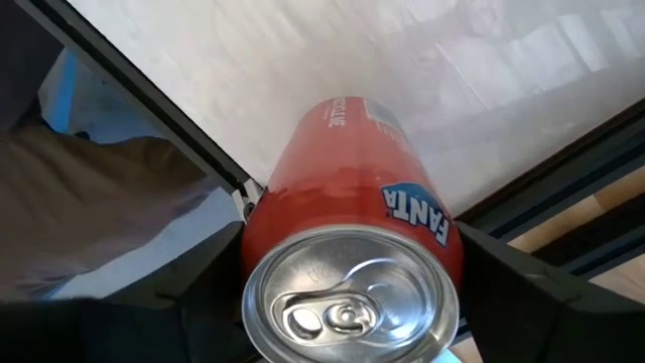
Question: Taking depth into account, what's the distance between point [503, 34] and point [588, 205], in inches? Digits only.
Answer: 4.1

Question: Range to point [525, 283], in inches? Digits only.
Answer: 2.6

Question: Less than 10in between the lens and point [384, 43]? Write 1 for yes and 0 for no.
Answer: 1

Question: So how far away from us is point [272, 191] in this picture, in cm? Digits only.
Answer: 9.2

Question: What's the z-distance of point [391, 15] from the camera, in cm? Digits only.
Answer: 15.3

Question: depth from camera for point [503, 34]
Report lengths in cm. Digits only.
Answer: 15.2

